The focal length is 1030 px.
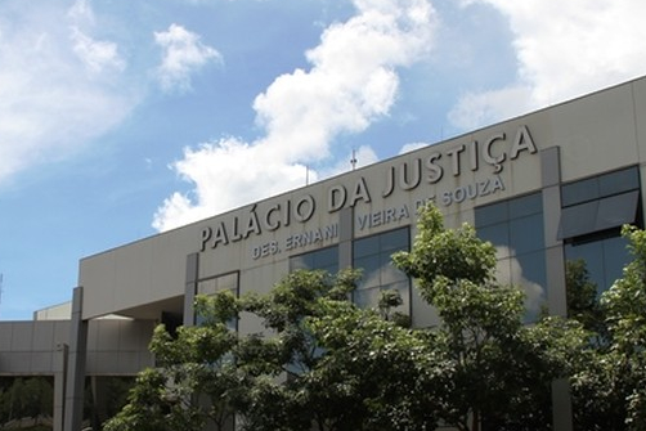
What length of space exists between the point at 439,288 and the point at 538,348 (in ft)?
9.66

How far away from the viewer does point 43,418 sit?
50.5 m

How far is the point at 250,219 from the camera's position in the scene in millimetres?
41458

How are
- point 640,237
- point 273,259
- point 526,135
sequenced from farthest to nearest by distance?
point 273,259 > point 526,135 > point 640,237

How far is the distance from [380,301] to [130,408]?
9924 millimetres

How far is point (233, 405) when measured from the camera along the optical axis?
32.3 m

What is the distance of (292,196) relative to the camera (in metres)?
39.8

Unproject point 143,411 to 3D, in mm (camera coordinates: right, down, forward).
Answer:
(-6332, 6911, 35701)

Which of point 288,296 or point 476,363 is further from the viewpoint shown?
point 288,296

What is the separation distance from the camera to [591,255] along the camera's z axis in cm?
2973

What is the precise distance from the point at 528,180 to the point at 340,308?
6.95 meters

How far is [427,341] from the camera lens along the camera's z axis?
2754 centimetres

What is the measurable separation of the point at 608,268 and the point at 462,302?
16.8 feet

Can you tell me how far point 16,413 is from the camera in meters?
50.5

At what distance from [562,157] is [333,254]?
9.76m

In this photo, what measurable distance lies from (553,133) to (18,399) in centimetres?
3148

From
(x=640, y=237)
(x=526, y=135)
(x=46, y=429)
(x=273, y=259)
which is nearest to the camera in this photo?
(x=640, y=237)

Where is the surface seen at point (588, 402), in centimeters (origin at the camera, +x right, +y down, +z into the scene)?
(701, 496, 2766)

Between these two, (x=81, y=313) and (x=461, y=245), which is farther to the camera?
(x=81, y=313)

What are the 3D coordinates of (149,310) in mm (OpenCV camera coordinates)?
(-8150, 4488, 47834)

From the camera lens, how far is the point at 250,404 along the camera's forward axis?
3153cm

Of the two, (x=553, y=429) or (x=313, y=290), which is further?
(x=313, y=290)

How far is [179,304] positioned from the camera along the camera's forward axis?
153 feet
